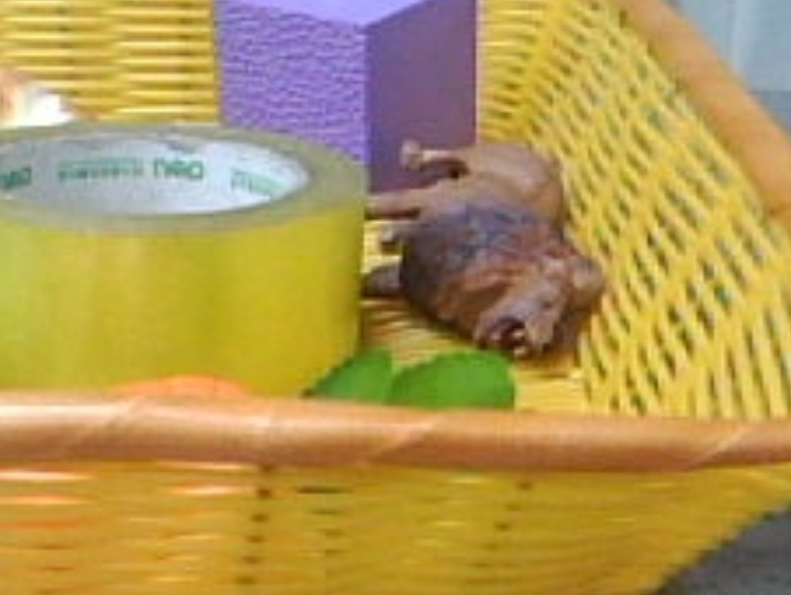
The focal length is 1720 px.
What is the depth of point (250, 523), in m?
0.270
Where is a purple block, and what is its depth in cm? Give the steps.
Pixel: (344, 50)
Edge pixels: (222, 70), (477, 70)
Apparent size = 477 - 222 = 255 px
Physical size ≈ 8.0 cm
Depth = focal length × physical size / apparent size = 1720 × 8.0 / 255 = 54.0 cm
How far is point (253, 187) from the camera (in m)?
0.441
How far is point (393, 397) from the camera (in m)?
0.299
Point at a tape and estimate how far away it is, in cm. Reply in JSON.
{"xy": [85, 253], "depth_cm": 36.6}
